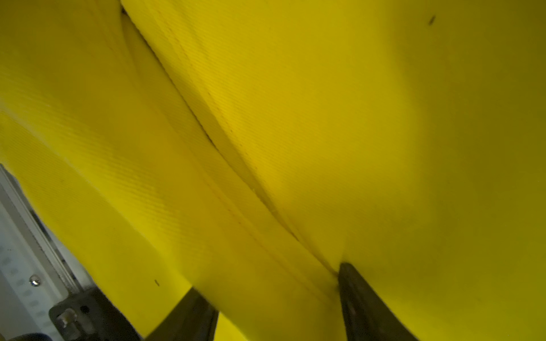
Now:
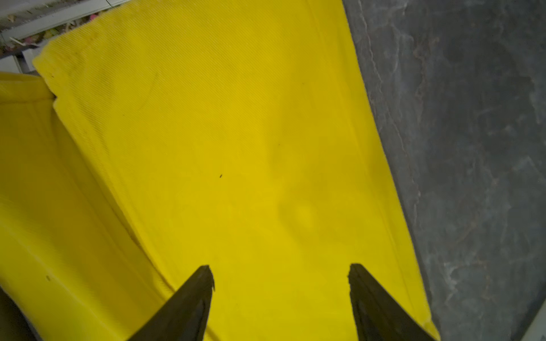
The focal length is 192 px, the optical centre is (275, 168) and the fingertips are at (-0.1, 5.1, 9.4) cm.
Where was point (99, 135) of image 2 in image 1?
[191, 27]
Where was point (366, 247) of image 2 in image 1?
out of view
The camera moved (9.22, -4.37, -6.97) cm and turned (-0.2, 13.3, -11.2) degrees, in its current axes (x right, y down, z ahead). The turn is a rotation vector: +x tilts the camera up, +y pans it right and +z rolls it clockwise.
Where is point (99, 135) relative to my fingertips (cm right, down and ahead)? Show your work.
In image 1: (191, 27)
Lens distortion: small
Corrected for the turn = (191, 27) rotated by (0.2, -13.3, 11.2) degrees = (166, -12)
Parallax in y = -12 - 135 = -147 px
Pixels from centre = -12 - 168 = -180 px
Depth = (focal length × move down - pixels from centre × move ahead) / parallax = (192 × (-4.37) - (-180) × (-6.97)) / (-147) = (-839.04 - 1254.6) / (-147) = -2093.64 / (-147) = 14.2 cm
Right of the camera ≈ -13.1 cm
Down from the camera ≈ -2.3 cm
From the fingertips = (right, down, depth) - fingertips = (-13.1, -2.3, 14.2) - (-0.1, 5.1, 9.4) = (-13.0, -7.4, 4.8) cm
Between the fingers? no
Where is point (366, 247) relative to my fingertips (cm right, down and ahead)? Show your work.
In image 1: out of view, so can't triangulate
Depth ≈ 15.1 cm
Right of the camera ≈ 7.1 cm
Down from the camera ≈ 5.9 cm
From the fingertips = (right, down, depth) - fingertips = (7.1, 5.9, 15.1) - (-0.1, 5.1, 9.4) = (7.2, 0.8, 5.7) cm
Between the fingers? no
